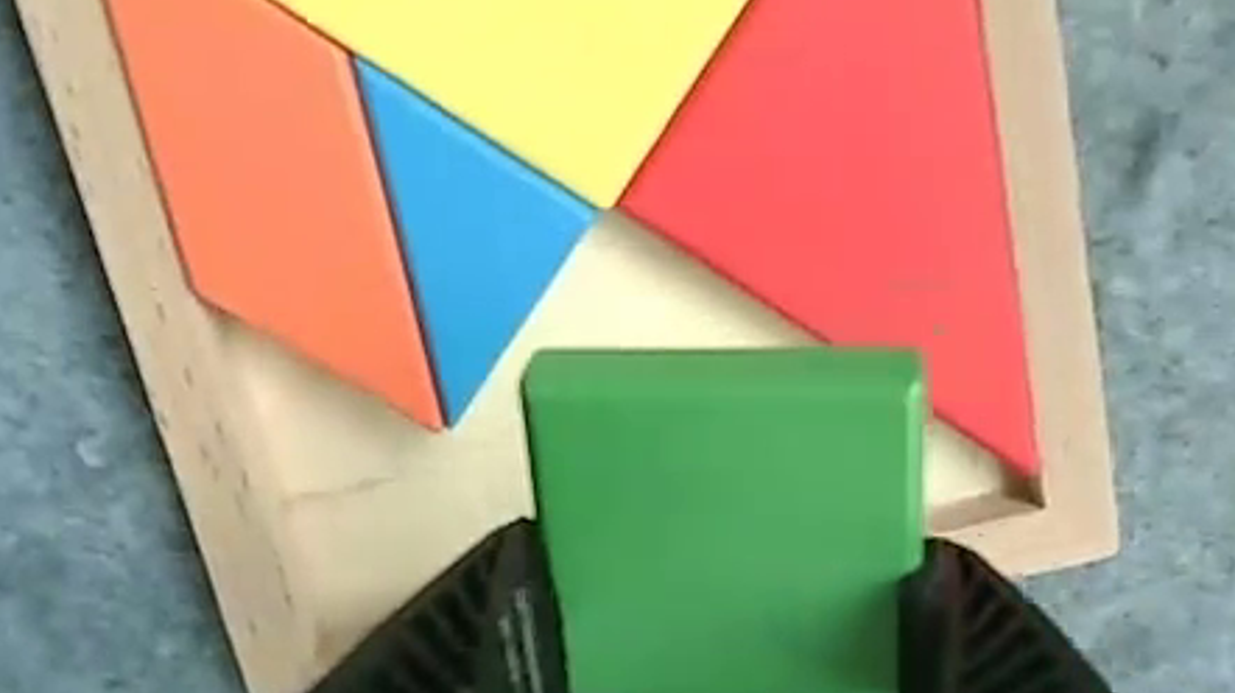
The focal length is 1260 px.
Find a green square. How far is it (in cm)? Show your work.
Location: (725, 490)
Edge pixels: (543, 525), (920, 525)
Apparent span = 920 - 543 = 377 px
True span ≈ 3.5 cm
Depth = focal length * true span / apparent span = 1260 * 3.5 / 377 = 11.7 cm
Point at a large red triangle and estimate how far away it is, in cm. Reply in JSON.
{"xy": [825, 166], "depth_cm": 15.8}
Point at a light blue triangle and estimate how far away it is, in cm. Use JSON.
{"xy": [490, 230], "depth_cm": 15.5}
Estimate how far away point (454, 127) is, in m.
0.151
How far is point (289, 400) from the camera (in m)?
0.164
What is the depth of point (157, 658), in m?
0.173
